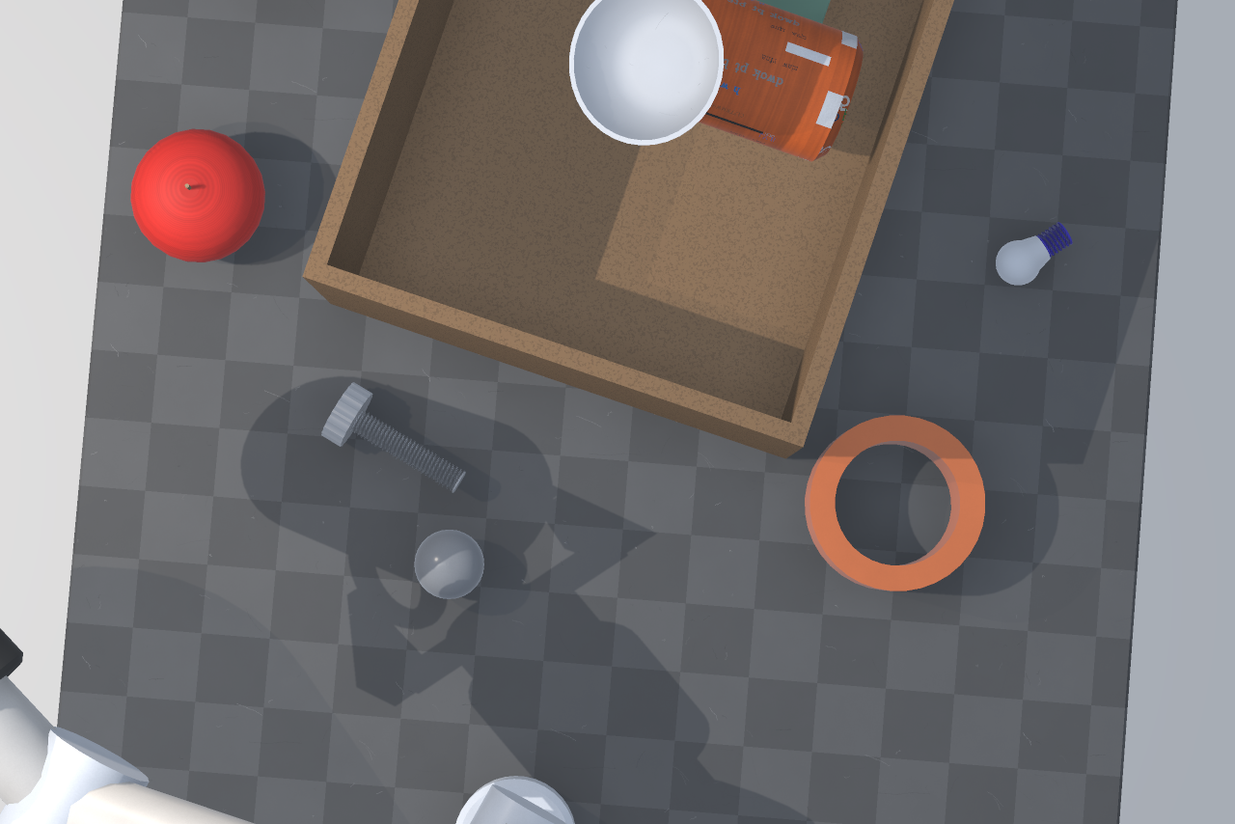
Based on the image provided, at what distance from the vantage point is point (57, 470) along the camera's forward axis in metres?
2.60

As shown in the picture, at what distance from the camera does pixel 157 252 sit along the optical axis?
186.1 cm

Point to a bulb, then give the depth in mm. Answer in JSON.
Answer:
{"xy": [1030, 255], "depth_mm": 1836}

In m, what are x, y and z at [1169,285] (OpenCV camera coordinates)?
(0.484, -0.111, 2.610)

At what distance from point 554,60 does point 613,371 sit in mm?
269

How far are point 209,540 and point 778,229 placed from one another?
40.4 centimetres

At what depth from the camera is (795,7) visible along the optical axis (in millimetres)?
1804

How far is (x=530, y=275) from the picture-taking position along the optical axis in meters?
1.86

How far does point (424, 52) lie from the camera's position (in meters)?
1.80

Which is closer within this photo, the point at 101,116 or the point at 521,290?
the point at 521,290

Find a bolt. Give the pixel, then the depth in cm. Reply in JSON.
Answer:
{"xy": [385, 437], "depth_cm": 183.0}

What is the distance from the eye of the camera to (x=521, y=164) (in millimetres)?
1861

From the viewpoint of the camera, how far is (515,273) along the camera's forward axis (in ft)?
6.09

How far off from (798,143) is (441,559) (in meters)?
0.33

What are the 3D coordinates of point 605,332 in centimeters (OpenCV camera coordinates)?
(-0.8, -5.0, 185.6)

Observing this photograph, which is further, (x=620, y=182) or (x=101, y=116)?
(x=101, y=116)

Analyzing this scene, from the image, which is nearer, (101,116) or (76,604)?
(76,604)

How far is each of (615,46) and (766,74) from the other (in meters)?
0.09

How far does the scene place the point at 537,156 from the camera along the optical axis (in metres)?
1.86
